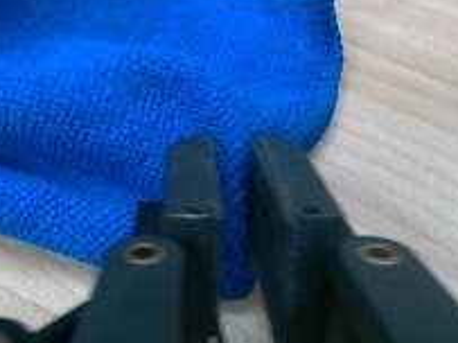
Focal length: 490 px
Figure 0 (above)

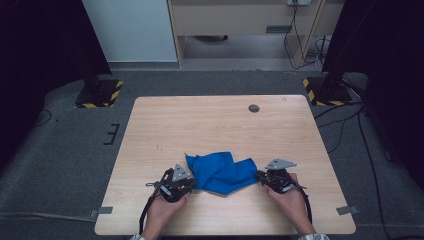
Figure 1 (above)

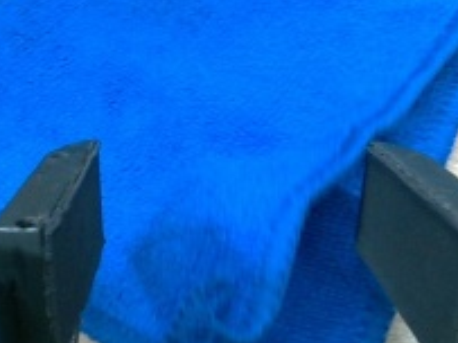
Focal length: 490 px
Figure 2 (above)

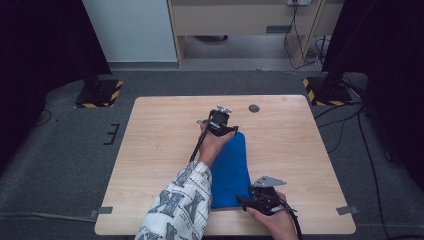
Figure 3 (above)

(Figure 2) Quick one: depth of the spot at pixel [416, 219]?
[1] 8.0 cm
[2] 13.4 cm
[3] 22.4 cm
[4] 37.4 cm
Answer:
[1] 8.0 cm
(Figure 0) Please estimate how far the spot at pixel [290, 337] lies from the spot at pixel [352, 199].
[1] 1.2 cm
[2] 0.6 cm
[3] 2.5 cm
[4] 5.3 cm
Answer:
[4] 5.3 cm
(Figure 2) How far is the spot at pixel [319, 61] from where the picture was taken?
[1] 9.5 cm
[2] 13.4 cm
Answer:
[2] 13.4 cm
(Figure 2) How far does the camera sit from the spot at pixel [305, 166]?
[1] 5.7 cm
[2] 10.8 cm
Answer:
[2] 10.8 cm
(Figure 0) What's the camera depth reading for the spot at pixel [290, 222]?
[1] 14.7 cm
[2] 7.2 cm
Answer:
[2] 7.2 cm
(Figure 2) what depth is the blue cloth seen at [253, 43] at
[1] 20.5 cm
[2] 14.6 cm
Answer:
[2] 14.6 cm
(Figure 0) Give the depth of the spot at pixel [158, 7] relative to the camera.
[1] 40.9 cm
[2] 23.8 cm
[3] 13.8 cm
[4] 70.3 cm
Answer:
[3] 13.8 cm
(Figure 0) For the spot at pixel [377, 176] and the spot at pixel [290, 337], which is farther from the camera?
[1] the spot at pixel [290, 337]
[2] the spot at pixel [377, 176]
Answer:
[2] the spot at pixel [377, 176]
